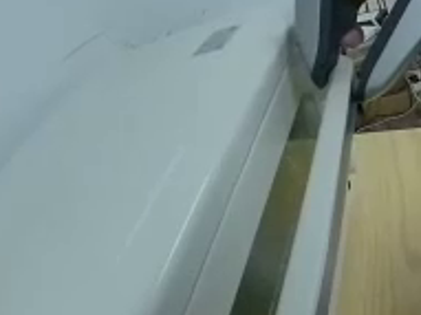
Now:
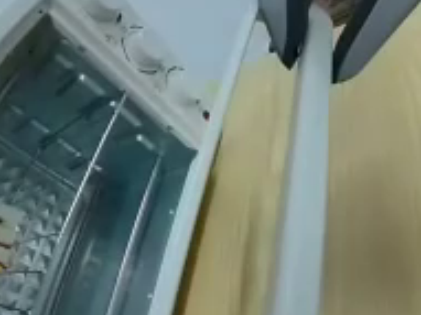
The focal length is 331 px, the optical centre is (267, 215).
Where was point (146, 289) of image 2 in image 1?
out of view
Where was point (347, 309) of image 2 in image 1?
out of view
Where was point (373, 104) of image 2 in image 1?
out of view
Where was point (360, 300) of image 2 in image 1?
out of view
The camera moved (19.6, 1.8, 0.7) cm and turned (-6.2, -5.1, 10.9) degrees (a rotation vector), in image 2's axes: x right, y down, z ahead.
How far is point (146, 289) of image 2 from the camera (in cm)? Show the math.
Match in image 1: out of view, so can't triangulate
Depth ≈ 32.2 cm
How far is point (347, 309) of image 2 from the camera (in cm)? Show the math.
Match in image 1: out of view, so can't triangulate
Depth ≈ 23.6 cm
